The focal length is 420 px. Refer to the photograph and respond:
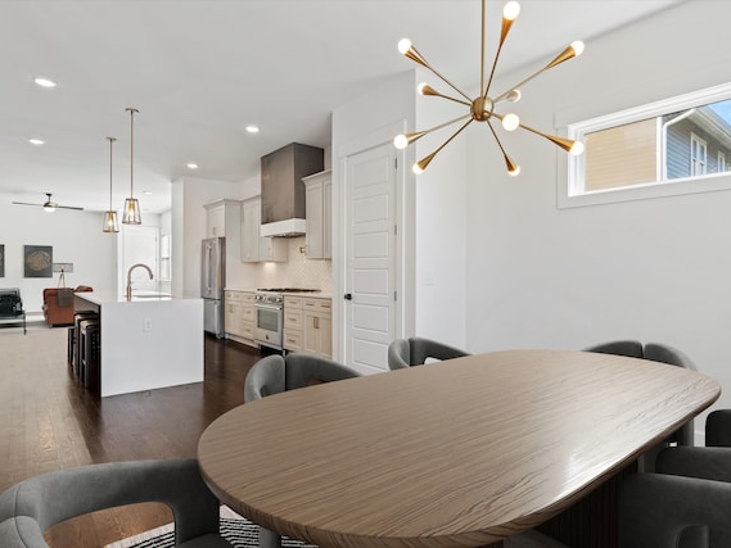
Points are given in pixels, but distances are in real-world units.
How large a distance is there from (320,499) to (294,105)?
4.35 m

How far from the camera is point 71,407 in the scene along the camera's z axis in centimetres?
366

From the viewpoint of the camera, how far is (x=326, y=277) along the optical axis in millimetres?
5999

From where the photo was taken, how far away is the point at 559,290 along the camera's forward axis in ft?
11.2

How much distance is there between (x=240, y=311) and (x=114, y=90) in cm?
365

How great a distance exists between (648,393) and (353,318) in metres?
3.09

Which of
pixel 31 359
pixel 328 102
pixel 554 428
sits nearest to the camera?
pixel 554 428

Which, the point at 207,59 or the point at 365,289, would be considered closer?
the point at 207,59

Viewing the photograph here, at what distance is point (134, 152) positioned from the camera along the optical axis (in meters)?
6.12

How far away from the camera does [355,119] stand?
4.31 m

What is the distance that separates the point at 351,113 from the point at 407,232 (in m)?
1.53

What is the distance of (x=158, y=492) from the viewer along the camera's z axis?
96 cm

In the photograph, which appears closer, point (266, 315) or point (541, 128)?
point (541, 128)

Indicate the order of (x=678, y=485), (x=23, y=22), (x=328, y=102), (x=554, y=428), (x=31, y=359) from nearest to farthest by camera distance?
(x=678, y=485)
(x=554, y=428)
(x=23, y=22)
(x=328, y=102)
(x=31, y=359)

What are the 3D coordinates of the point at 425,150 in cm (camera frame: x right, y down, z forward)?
(52, -106, 365)

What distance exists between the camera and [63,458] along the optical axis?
8.69 feet

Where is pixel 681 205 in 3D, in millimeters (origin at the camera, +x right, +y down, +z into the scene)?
(2086, -450, 2795)

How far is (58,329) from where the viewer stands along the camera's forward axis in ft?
28.1

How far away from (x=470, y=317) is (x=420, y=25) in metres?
2.50

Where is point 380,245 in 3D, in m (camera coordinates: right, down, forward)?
(0.14, -0.27, 3.99)

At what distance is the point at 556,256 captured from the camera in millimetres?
3442

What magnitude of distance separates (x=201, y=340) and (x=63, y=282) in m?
9.22
